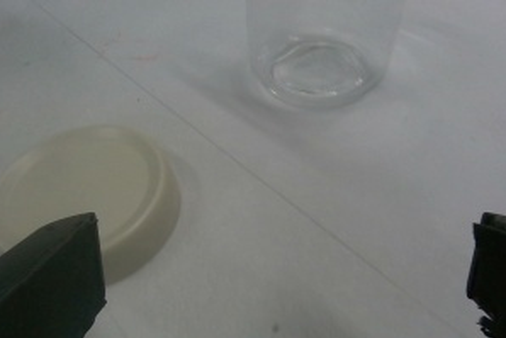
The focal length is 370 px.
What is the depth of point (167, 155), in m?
0.203
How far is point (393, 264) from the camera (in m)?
0.157
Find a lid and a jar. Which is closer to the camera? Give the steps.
Lid: at (85, 196), depth ≈ 16.6 cm
Jar: at (320, 58), depth ≈ 24.7 cm
Compare the depths: 16.6 < 24.7
Answer: lid
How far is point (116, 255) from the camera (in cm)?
15.3
